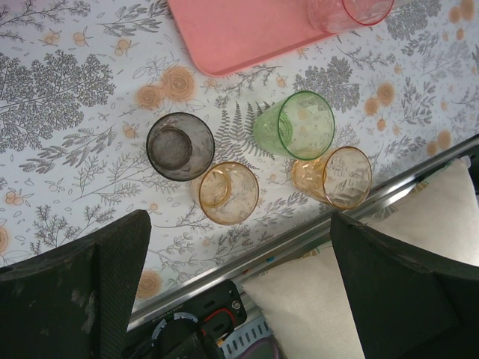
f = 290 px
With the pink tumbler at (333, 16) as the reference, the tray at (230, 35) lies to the left in the picture.
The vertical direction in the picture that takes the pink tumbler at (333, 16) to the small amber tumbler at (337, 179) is down.
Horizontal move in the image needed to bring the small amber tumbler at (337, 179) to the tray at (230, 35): left.
